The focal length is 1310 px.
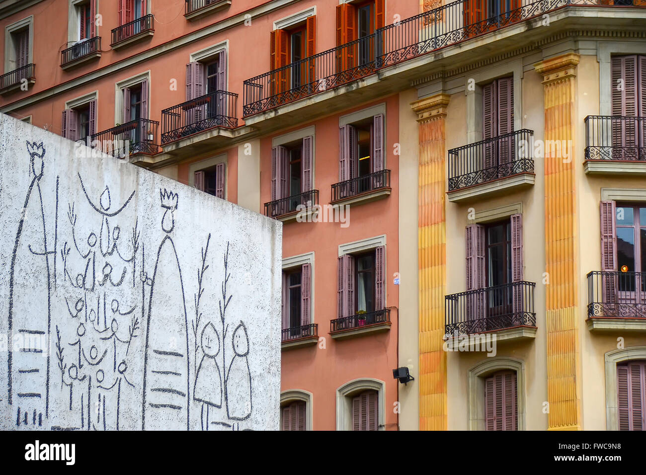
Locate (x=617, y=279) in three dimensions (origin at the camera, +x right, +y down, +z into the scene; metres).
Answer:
(7.21, 1.04, 32.06)

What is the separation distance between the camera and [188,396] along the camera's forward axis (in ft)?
64.2

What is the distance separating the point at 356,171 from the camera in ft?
124

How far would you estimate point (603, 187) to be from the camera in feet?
107

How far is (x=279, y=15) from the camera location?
40.6 m

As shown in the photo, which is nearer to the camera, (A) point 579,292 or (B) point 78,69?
(A) point 579,292

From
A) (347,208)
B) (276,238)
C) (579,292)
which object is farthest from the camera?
(347,208)

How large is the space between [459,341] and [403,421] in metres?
2.83

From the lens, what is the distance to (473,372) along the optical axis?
110 feet

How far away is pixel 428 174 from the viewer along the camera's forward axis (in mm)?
35656

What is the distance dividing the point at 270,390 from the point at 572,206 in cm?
1362

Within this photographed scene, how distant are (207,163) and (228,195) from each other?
159 cm

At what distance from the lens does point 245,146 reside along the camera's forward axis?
40906mm

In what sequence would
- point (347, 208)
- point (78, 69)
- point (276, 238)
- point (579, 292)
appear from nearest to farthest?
point (276, 238), point (579, 292), point (347, 208), point (78, 69)

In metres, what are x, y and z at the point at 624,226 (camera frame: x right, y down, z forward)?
(7.54, -0.27, 32.75)

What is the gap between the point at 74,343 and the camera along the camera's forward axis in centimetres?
1803

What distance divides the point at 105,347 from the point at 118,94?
2827 cm

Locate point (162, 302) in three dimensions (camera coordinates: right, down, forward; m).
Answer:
(-2.37, 0.97, 19.38)

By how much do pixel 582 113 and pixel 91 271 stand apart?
59.3 ft

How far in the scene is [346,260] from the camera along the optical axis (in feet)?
122

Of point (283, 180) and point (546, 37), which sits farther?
point (283, 180)

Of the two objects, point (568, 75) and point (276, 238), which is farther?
point (568, 75)

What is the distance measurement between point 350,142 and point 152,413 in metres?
20.1
